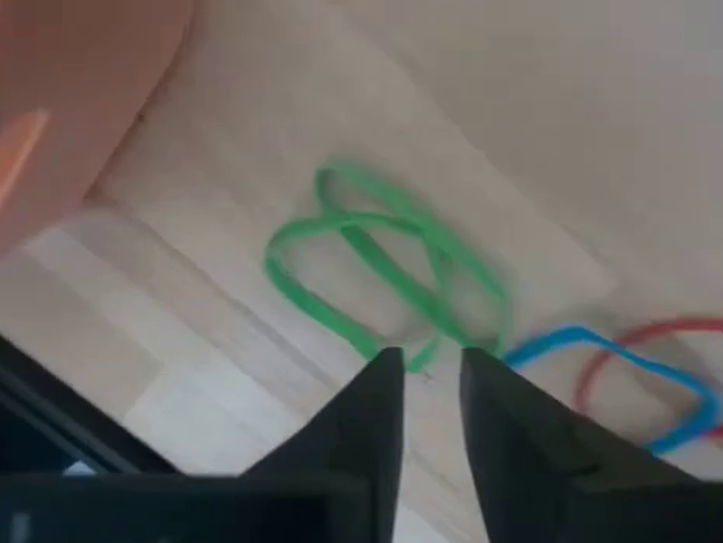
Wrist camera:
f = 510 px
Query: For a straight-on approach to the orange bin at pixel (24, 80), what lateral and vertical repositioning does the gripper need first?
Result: Left 7.0 centimetres; up 5.7 centimetres
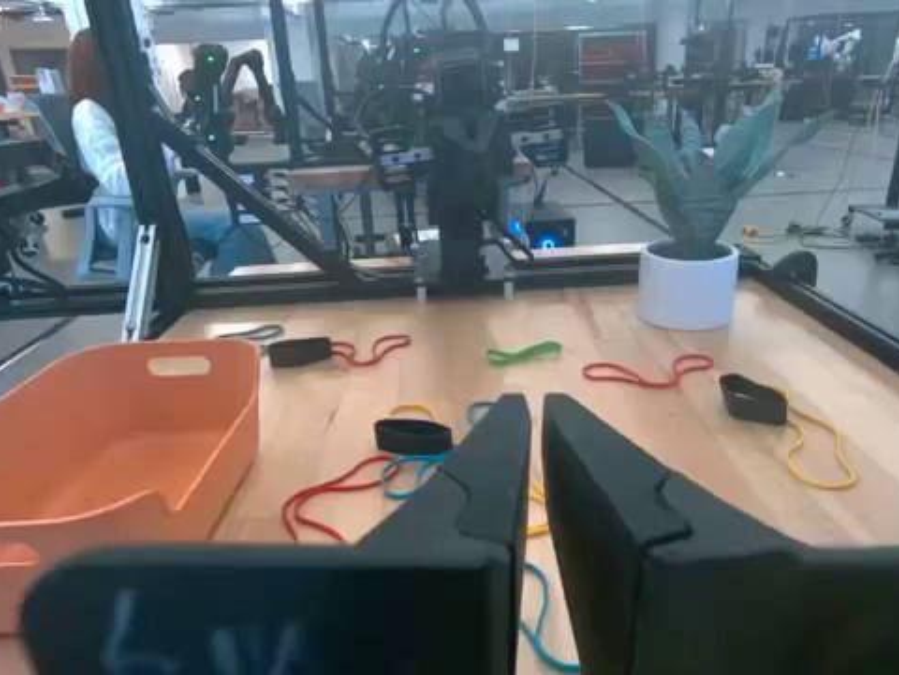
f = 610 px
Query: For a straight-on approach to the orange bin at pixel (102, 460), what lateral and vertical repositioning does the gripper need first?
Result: Left 27.9 centimetres; down 18.2 centimetres
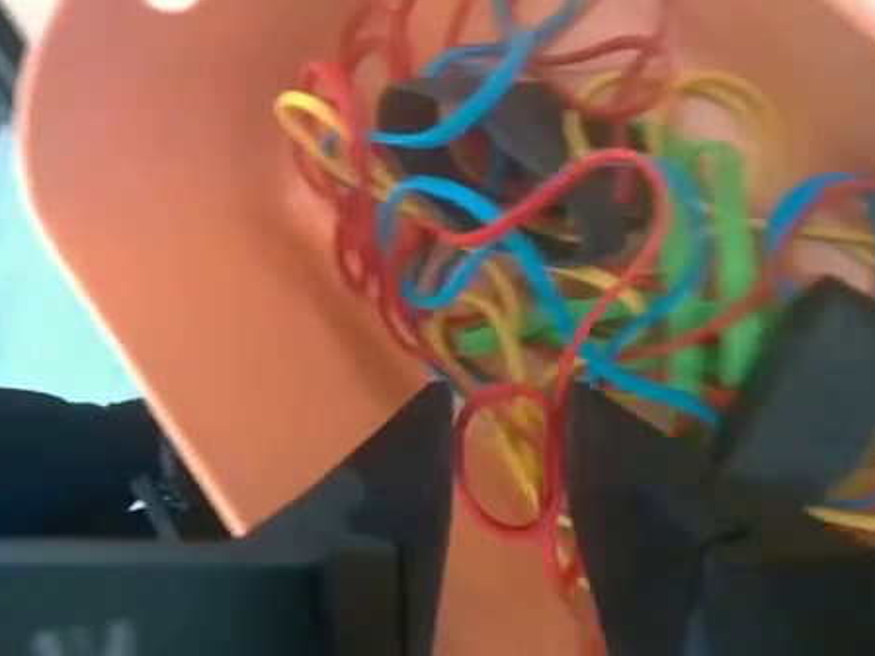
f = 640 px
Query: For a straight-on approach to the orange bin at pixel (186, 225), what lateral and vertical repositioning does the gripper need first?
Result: Left 7.7 centimetres; up 1.7 centimetres
